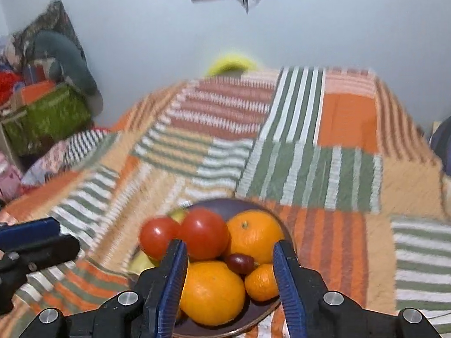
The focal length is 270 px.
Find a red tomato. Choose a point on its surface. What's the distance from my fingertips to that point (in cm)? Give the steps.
Where the fingertips would meet: at (229, 256), depth ≈ 12.9 cm
Red tomato: at (205, 235), depth ≈ 25.1 cm
Forward = object depth - fingertip depth = 25.1 - 12.9 = 12.2 cm
Right of the fingertips ≈ -2.2 cm
Down from the fingertips ≈ 1.3 cm
Total distance = sqrt(forward^2 + right^2 + down^2) = sqrt(12.2^2 + (-2.2)^2 + 1.3^2) = 12.5 cm
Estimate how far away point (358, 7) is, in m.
0.94
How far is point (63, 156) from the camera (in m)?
0.90
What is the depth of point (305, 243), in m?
0.30
